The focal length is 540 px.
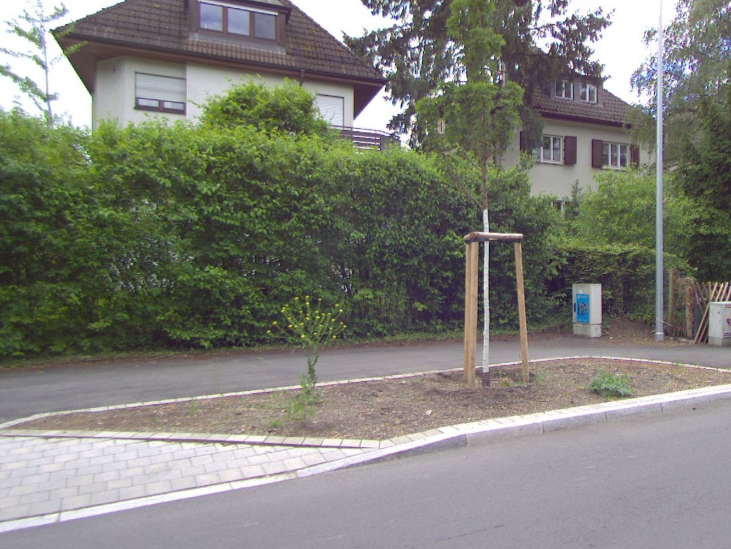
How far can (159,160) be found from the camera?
29.0ft

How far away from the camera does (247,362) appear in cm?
819

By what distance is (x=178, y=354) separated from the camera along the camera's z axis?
351 inches

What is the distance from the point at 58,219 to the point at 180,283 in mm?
1843

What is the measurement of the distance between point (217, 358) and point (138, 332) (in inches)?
65.6

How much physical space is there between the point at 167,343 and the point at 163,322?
47 centimetres

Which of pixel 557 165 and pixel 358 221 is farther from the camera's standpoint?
pixel 557 165

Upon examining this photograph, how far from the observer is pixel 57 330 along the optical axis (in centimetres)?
905

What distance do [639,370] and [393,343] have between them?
4.48 metres

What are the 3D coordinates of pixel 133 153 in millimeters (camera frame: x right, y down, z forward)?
(-3719, -1892, 9306)

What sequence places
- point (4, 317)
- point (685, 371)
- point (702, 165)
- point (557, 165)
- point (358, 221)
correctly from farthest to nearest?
point (557, 165) → point (702, 165) → point (358, 221) → point (4, 317) → point (685, 371)

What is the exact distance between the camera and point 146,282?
353 inches

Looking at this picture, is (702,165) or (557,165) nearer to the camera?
(702,165)

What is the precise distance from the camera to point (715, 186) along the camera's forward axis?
12.7 m

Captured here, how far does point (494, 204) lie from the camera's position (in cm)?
1140

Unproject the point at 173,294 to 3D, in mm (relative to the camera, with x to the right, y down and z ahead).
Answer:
(-3056, 313, 9143)

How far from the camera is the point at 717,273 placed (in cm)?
1336

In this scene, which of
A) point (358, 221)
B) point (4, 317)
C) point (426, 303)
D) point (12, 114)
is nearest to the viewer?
point (4, 317)

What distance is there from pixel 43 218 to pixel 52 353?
6.38 ft

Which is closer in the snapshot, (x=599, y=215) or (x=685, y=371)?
(x=685, y=371)

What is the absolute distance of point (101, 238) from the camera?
8.48 m

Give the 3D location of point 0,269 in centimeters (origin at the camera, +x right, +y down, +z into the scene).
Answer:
(-514, -7, 839)

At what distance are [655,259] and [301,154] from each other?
24.5 ft
